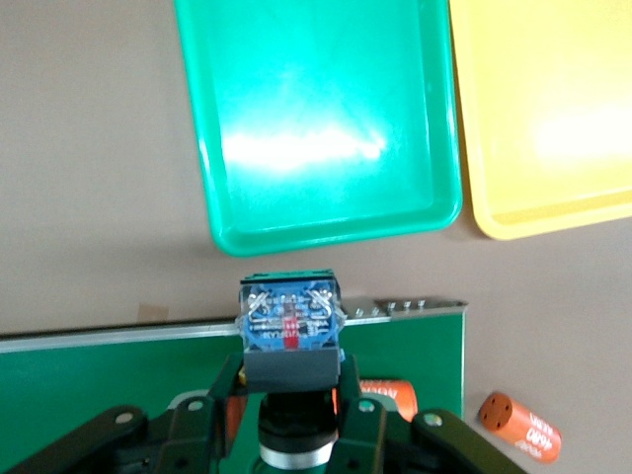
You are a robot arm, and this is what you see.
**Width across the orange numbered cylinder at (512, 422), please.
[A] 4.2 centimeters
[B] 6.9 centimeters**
A

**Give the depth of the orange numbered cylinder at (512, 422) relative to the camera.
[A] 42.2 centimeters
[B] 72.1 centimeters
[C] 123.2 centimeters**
A

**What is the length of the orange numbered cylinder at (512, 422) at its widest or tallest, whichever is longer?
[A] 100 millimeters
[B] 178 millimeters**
A

